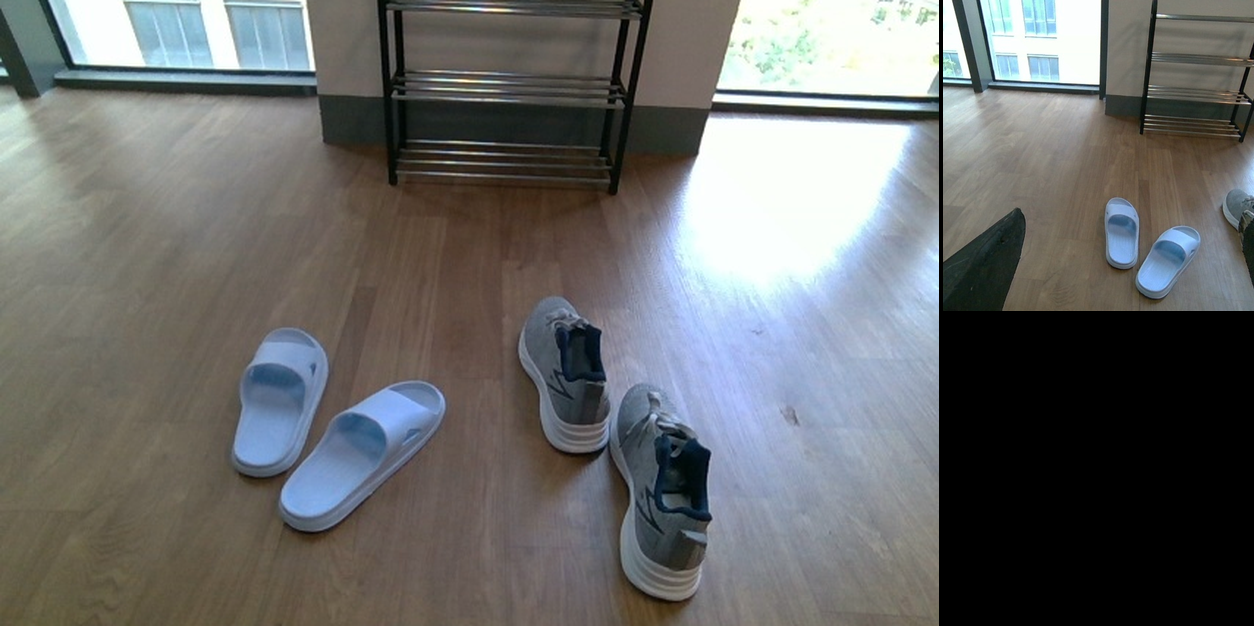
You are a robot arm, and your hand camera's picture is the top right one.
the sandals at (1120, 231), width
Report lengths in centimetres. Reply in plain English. The physical width of the sandals at (1120, 231) comes out to 8.7 cm.
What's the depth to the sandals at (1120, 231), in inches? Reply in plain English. From where the picture was taken, the sandals at (1120, 231) is about 27.6 in away.
